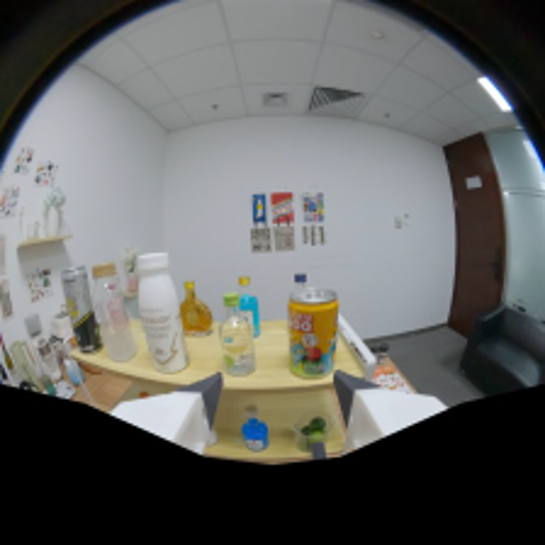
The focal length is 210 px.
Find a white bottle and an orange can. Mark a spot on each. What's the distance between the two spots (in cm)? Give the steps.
White bottle: pixel (159, 312), depth ≈ 21.3 cm
Orange can: pixel (312, 332), depth ≈ 20.4 cm
Offset in the image plane ≈ 16.8 cm
Depth offset = 21.3 − 20.4 = 0.9 cm
Straight-line distance = √(offset in the image plane² + depth offset²) = √(16.8² + 0.9²) = 16.8 cm
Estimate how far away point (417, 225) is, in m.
1.947
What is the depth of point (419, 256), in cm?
200.5
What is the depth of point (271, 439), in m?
0.281
